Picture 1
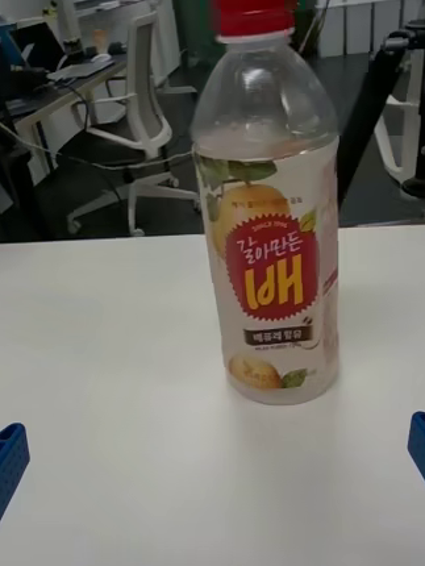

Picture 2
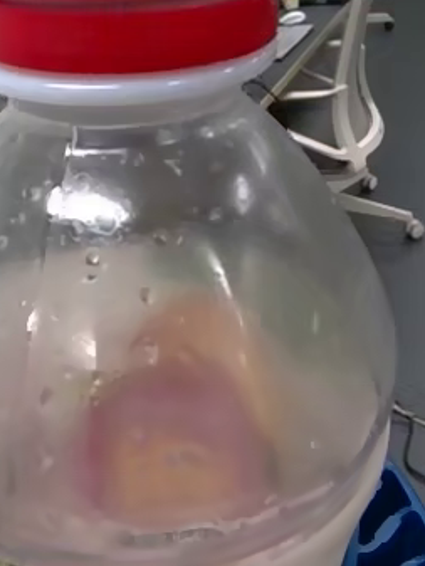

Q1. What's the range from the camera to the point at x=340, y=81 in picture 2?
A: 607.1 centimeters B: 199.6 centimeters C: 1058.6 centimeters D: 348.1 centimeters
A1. B: 199.6 centimeters

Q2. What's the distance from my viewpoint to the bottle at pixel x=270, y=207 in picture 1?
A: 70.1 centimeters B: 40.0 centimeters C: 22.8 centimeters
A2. C: 22.8 centimeters

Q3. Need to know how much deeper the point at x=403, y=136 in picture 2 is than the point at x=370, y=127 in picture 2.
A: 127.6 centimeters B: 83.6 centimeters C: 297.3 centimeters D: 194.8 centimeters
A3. B: 83.6 centimeters

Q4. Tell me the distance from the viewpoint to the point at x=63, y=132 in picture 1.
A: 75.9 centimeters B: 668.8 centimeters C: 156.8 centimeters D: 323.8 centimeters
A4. D: 323.8 centimeters

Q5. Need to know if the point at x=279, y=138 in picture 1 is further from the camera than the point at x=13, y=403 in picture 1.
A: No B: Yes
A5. A: No

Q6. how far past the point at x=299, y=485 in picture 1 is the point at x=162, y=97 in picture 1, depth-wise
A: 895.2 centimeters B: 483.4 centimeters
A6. B: 483.4 centimeters

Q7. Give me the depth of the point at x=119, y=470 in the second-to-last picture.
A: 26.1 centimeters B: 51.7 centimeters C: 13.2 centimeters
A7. A: 26.1 centimeters

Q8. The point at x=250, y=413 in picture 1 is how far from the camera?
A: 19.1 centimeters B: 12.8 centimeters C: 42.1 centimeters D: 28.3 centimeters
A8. D: 28.3 centimeters

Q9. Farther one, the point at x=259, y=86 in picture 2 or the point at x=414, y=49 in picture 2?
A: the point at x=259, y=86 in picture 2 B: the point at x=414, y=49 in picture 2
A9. B: the point at x=414, y=49 in picture 2

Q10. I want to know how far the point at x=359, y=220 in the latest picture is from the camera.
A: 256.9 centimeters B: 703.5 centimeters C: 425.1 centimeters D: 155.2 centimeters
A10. A: 256.9 centimeters

